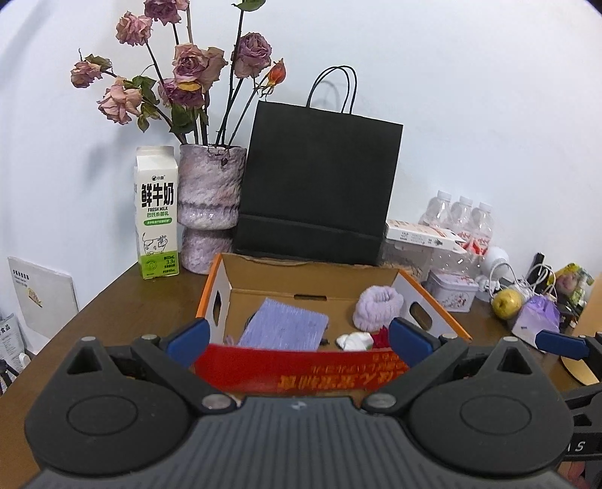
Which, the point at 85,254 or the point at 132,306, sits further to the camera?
the point at 85,254

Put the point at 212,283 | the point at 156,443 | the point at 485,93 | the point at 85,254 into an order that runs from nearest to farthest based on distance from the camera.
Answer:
1. the point at 156,443
2. the point at 212,283
3. the point at 485,93
4. the point at 85,254

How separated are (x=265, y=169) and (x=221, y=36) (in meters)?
0.341

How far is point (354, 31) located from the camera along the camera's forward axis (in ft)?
1.476

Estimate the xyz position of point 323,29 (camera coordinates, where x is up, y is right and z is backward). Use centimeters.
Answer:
(46.4, 4.9, -45.1)

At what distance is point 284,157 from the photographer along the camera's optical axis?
0.448 meters

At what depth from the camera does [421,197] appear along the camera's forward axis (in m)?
0.573

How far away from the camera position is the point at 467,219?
57.0 cm

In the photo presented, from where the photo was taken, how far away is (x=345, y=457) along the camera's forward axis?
0.042 metres

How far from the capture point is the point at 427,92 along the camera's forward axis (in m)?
0.492

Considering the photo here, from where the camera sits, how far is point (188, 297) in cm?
43.2

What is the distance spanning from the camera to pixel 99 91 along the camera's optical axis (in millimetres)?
481

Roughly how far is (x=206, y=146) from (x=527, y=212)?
2.588ft

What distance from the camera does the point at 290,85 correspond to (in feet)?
1.632

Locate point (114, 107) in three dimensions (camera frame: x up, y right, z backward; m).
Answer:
(0.206, -0.265, -0.299)

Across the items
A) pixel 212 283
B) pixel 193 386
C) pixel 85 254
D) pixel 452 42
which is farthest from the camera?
pixel 85 254

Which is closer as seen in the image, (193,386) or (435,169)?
(193,386)

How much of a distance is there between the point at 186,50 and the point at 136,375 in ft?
1.293

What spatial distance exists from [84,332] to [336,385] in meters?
0.338

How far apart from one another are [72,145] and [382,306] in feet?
2.694

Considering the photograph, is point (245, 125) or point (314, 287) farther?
point (245, 125)

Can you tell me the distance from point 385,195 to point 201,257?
346mm

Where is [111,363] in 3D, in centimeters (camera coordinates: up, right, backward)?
(-3.5, -5.8, -6.8)
